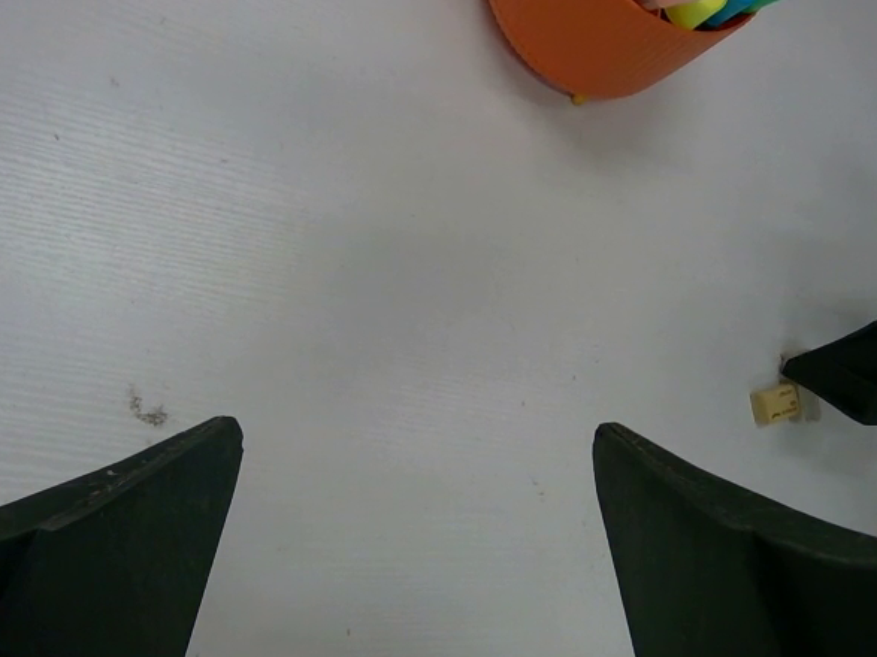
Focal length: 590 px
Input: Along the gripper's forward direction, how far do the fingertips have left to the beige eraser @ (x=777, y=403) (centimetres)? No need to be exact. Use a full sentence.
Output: Only counting the approach direction, the beige eraser @ (x=777, y=403) is forward of the fingertip plane by 16 centimetres.
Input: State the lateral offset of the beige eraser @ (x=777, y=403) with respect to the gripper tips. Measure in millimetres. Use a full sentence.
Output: The lateral offset of the beige eraser @ (x=777, y=403) from the gripper fingertips is 247 millimetres right.
